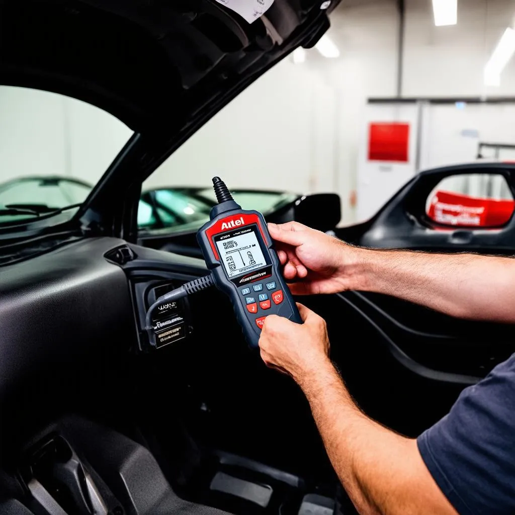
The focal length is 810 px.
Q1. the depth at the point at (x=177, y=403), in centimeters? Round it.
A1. 139 centimetres or so.

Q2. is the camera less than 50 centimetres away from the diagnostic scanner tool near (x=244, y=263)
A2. No.

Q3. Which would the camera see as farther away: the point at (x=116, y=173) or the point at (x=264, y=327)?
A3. Probably the point at (x=116, y=173).

